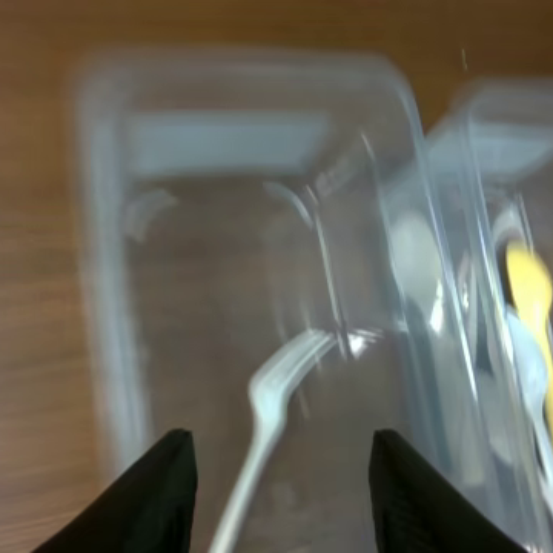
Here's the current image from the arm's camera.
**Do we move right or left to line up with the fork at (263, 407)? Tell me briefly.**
Going by the photo, left.

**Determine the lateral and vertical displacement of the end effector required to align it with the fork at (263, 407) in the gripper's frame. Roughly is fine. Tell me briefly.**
You'd move 13 mm left and 106 mm down.

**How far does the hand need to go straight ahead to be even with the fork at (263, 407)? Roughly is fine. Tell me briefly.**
Still 137 mm.

